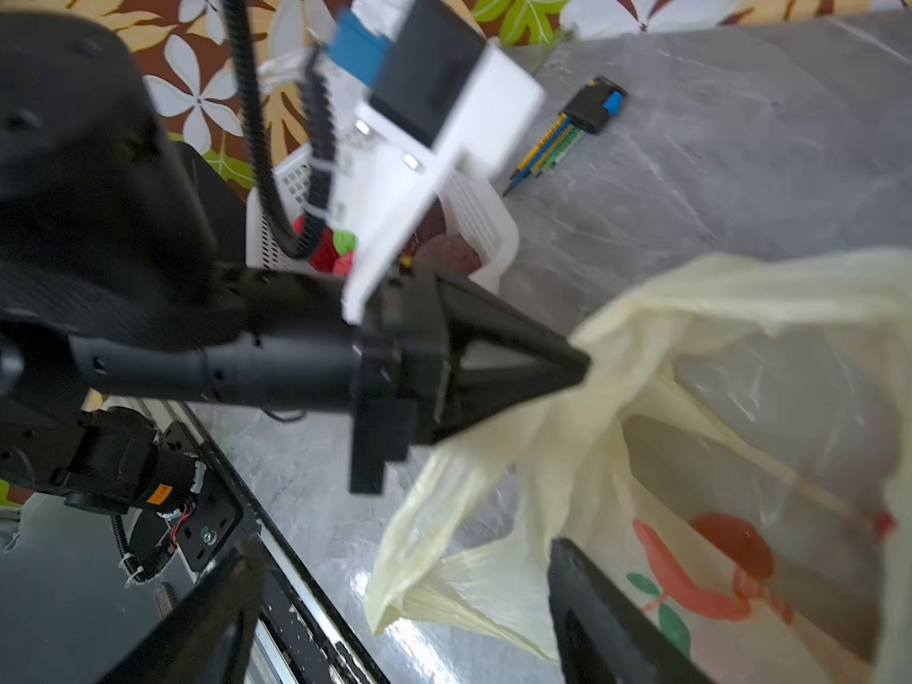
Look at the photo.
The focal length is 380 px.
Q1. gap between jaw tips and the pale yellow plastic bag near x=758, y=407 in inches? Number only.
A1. 12.0

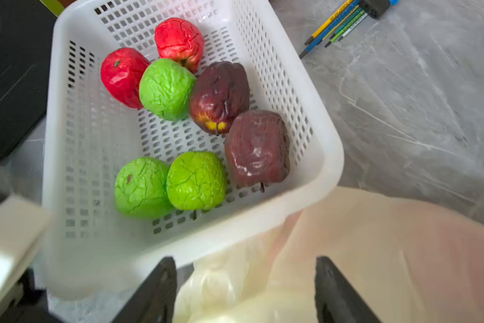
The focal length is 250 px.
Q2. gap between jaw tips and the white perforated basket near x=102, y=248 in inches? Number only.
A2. 8.2

